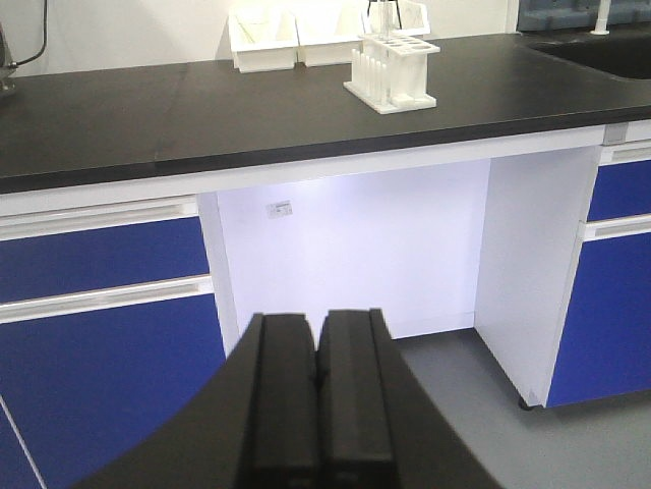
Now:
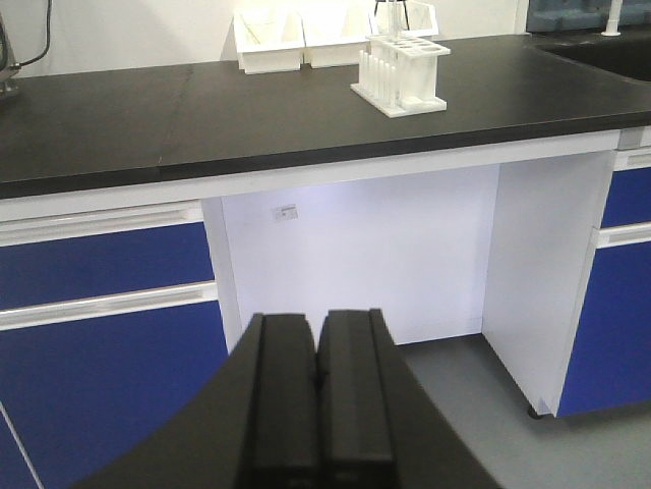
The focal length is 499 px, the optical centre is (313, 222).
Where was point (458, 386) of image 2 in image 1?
[450, 379]
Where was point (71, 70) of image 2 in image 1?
[68, 69]
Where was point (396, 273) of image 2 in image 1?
[389, 268]
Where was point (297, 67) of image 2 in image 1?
[291, 66]
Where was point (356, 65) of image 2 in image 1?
[349, 64]
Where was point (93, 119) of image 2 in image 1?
[90, 117]
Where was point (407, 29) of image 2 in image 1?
[399, 28]
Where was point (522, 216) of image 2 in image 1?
[512, 211]
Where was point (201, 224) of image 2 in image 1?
[197, 219]
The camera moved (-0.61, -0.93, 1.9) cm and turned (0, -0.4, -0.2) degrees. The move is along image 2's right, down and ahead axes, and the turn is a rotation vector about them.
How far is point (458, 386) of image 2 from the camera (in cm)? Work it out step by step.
In image 1: (450, 379)
Lens distortion: small
Without the rotation = (450, 379) rotated by (0, 0.4, 0.2) degrees = (453, 380)
Shift in y = 380 - 386 = -6 px, too small to triangulate
Estimated depth ≈ 128.0 cm
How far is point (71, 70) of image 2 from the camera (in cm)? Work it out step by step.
In image 1: (68, 69)
Lens distortion: small
Without the rotation = (68, 69) rotated by (0, 0.4, 0.2) degrees = (73, 69)
Shift in x = 73 - 71 = 2 px, too small to triangulate
Estimated depth ≈ 131.7 cm
